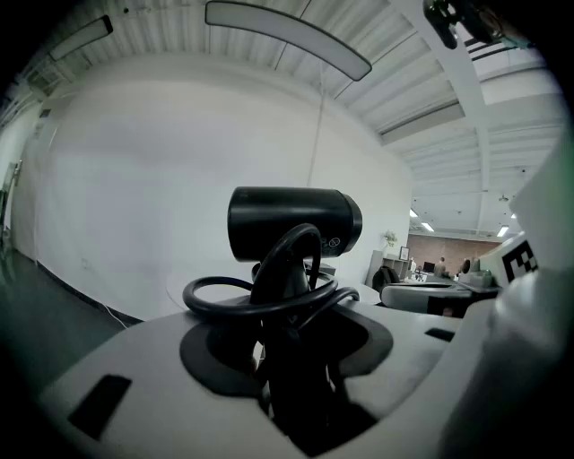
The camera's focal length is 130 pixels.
Is the surface at (185, 126) more in the foreground than the surface at (310, 151)? Return a boolean.
True
What's the as-the-crow-flies distance from the surface at (268, 108) to the surface at (185, 126)?
65.4 cm
camera to the surface at (230, 165) distance pls
83.2 cm
Could you tell me how far apart the surface at (308, 163) and the surface at (310, 151) really are?
11.7 cm
The surface at (230, 165) to the surface at (302, 160), how far?
55.8 cm
If I'm looking through this camera, how far away is the surface at (308, 163)?
104.5 cm
How far back from the lens is the surface at (213, 111)?
73.2 cm
